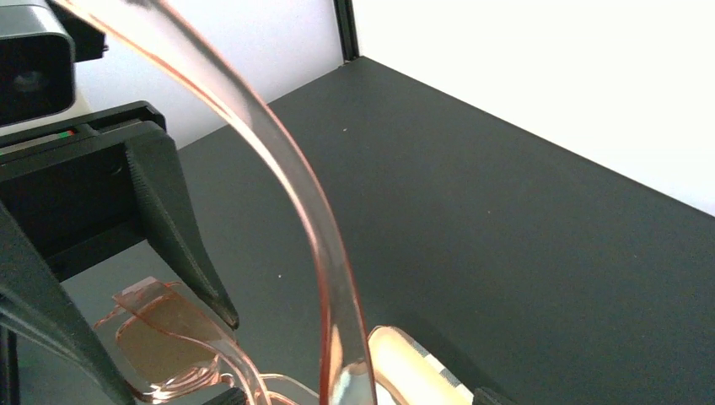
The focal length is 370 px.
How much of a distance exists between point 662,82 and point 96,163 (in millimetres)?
521

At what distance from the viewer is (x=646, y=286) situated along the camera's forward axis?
36.9 cm

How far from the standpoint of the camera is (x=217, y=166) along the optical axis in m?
0.610

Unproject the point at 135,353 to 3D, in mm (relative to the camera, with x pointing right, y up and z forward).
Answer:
(-90, -62, 150)

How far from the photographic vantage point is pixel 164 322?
15.7 cm

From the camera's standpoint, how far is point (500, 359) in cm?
34.2

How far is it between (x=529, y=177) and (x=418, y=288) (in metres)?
0.229

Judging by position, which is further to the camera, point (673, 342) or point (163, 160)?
point (673, 342)

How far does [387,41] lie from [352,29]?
0.107 meters

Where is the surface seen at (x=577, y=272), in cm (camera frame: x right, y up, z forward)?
(24.2, -7.4, 39.1)

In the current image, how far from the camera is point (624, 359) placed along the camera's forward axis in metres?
0.328

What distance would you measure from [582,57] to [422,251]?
0.313 m

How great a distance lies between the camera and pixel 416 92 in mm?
676

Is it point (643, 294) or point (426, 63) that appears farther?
point (426, 63)

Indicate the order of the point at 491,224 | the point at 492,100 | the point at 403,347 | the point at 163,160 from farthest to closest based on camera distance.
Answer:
1. the point at 492,100
2. the point at 491,224
3. the point at 403,347
4. the point at 163,160

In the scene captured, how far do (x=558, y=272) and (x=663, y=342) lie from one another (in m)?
0.102

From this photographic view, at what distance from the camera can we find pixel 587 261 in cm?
39.8

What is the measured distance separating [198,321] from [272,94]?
67.8cm

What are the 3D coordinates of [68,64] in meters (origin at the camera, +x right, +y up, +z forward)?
(-0.094, 0.046, 0.119)

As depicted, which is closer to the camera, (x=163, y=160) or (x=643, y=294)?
(x=163, y=160)

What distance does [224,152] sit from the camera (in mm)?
635

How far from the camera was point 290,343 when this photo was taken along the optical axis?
1.255ft

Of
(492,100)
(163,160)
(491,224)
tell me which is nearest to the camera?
(163,160)
